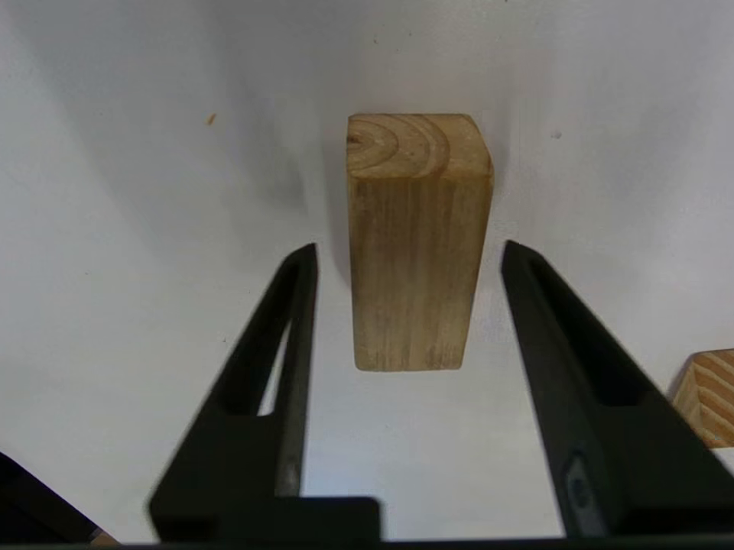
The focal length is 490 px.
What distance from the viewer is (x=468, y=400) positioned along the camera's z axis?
19.5 cm

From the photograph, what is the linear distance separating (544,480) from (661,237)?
0.151 m

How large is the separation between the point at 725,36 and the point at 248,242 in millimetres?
127

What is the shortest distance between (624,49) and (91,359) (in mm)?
188

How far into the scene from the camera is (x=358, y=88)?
114 mm

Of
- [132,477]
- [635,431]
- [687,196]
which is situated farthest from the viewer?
[132,477]

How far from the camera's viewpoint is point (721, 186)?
13.1 centimetres

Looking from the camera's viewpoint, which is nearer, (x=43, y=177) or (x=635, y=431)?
(x=635, y=431)

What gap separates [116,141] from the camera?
12.3 centimetres

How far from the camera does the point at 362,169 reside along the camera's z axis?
0.337ft

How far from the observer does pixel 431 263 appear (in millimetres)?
115

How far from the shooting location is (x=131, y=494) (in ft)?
0.806

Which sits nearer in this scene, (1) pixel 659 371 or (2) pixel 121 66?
(2) pixel 121 66

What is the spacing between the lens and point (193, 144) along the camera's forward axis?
124 millimetres

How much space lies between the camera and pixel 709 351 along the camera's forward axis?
0.175 meters

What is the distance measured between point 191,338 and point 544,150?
12.6 centimetres

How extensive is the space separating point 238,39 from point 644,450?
0.111 metres

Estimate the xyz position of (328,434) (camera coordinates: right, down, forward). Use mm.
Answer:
(-16, 68, 210)

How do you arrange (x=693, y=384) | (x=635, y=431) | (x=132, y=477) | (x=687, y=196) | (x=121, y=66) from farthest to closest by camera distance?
1. (x=132, y=477)
2. (x=693, y=384)
3. (x=687, y=196)
4. (x=121, y=66)
5. (x=635, y=431)

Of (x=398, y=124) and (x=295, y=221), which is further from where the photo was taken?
(x=295, y=221)

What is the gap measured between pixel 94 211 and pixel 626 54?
139 mm

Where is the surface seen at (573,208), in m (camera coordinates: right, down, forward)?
(0.057, -0.019, 0.136)

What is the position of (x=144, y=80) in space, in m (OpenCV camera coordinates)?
(-0.050, -0.044, 0.113)
